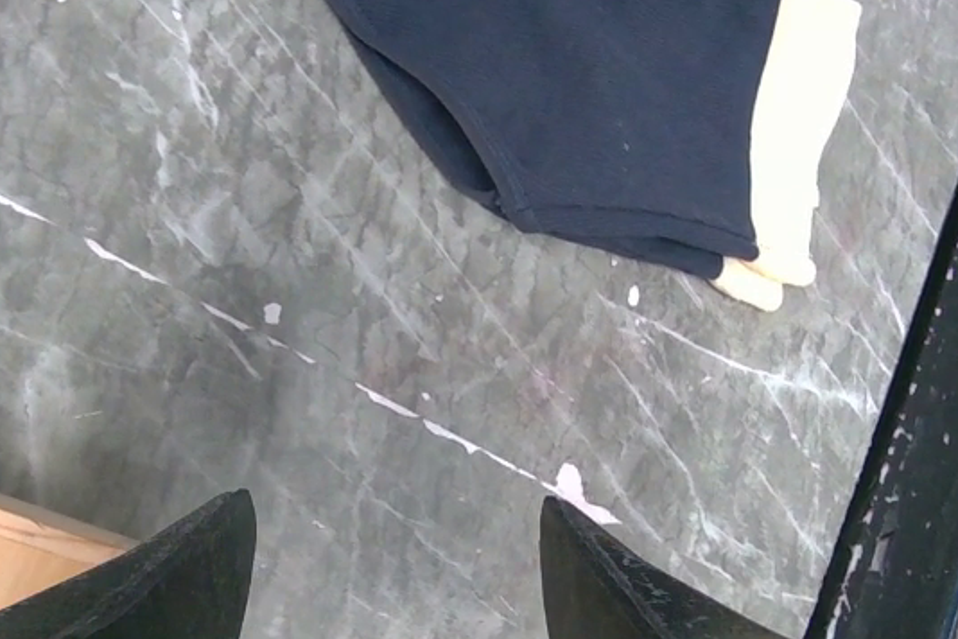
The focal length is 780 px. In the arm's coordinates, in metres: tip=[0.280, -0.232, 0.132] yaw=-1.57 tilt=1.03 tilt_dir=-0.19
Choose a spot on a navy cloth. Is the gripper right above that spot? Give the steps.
Navy cloth: at (569, 94)
Spot straight below the gripper: (305, 513)
Gap right in the image ≈ 0.094 m
Gap up in the image ≈ 0.159 m
Image right, in the arm's axes = (cos(yaw), sin(yaw)) = (cos(-1.57), sin(-1.57)) = (0.001, -1.000)
Image up, in the arm's axes = (-sin(yaw), cos(yaw)) = (1.000, 0.001)
Move = gap right × image right + gap up × image up = 0.094 × (0.001, -1.000) + 0.159 × (1.000, 0.001) = (0.159, -0.094) m
Target = tip + move = (0.280, -0.232) + (0.159, -0.094) = (0.439, -0.326) m
Distance to move = √(0.159² + (-0.094)²) = 0.185 m
Lined up (within 0.02 m)? 0.185 ≥ 0.02, so no
